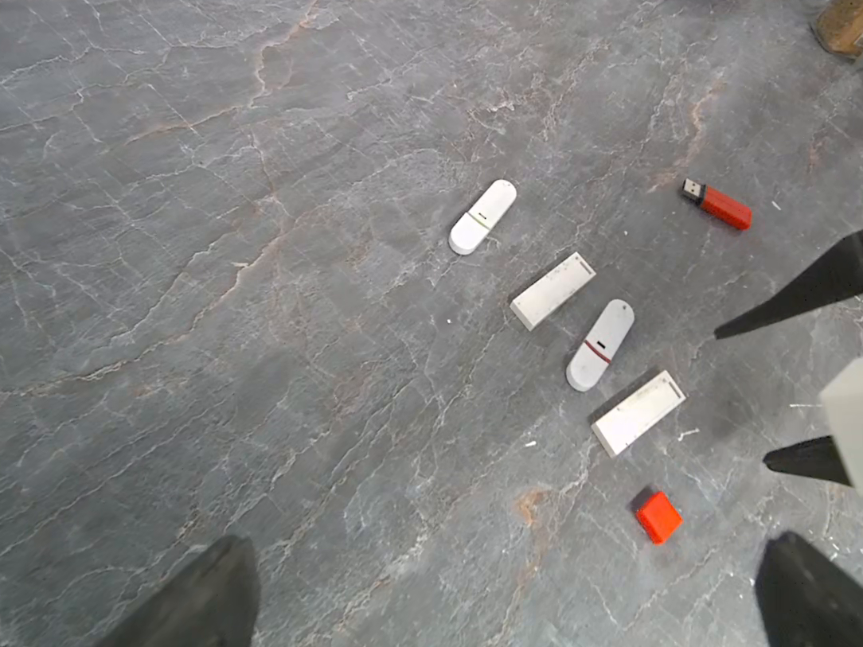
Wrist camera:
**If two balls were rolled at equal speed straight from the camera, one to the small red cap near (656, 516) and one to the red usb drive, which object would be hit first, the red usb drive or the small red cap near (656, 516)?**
the small red cap

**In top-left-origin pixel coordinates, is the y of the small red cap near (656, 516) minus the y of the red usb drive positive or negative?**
positive

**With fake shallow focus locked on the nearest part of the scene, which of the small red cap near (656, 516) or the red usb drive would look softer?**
the red usb drive

